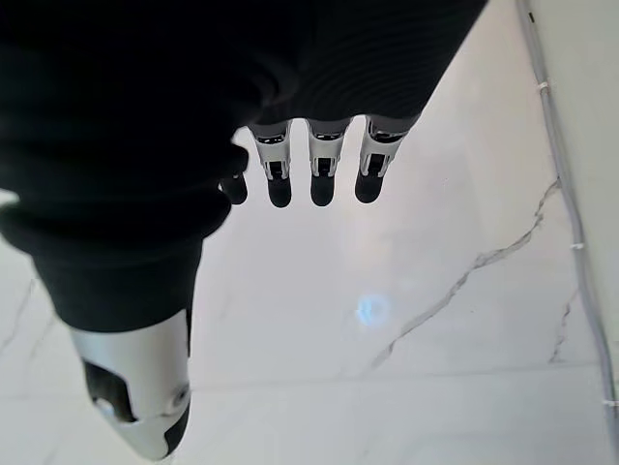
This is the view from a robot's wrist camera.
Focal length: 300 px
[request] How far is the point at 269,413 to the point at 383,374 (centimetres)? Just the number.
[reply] 23.3
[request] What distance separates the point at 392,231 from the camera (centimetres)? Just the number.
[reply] 49.7
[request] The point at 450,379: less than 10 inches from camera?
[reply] nope
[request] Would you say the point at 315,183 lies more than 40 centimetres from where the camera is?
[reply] nope
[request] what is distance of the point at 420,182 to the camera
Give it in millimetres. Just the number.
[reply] 476
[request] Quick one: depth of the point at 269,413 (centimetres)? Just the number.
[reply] 58.4
